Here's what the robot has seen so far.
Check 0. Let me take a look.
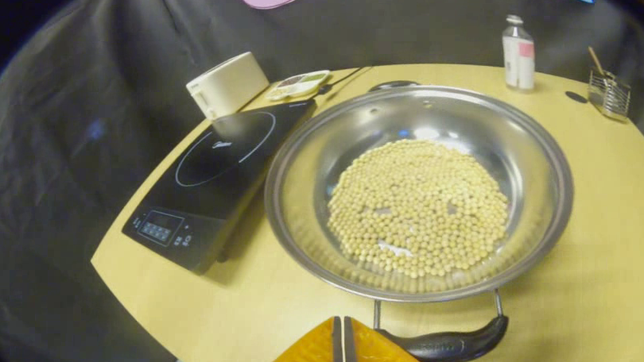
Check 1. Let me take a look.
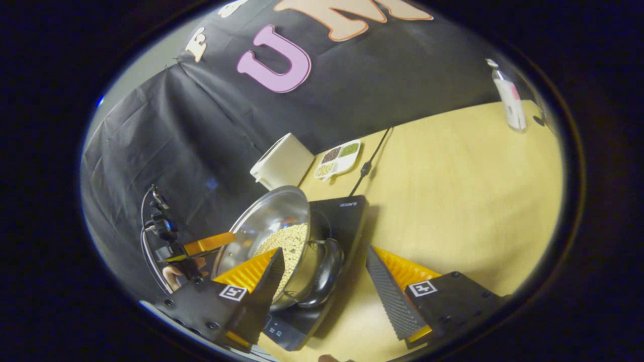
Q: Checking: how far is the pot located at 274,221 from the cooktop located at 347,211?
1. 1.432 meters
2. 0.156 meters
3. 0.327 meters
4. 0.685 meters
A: 2
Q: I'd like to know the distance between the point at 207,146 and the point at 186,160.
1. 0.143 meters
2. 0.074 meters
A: 1
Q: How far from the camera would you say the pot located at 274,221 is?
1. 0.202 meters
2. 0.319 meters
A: 2
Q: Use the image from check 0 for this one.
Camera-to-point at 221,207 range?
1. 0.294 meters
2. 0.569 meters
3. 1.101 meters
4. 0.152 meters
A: 1
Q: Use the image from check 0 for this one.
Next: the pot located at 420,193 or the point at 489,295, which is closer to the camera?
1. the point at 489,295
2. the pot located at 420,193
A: 1
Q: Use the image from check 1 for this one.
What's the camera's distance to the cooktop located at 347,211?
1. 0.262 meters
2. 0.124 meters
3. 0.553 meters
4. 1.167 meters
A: 1
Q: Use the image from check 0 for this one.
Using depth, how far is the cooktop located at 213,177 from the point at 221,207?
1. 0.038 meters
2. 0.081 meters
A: 2
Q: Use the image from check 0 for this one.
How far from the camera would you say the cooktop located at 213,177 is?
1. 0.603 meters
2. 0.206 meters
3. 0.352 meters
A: 3
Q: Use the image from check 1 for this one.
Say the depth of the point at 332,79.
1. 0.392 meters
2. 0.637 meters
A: 1
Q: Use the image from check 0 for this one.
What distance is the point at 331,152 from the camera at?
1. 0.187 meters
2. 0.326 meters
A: 2
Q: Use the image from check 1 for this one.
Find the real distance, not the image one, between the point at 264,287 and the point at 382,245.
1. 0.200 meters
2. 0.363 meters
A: 1
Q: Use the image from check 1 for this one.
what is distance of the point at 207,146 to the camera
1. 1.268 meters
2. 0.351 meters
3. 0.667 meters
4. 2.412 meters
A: 3
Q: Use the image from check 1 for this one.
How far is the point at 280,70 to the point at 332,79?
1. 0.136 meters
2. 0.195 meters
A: 2
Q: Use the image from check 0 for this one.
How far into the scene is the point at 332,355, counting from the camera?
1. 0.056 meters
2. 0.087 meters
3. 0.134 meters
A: 2
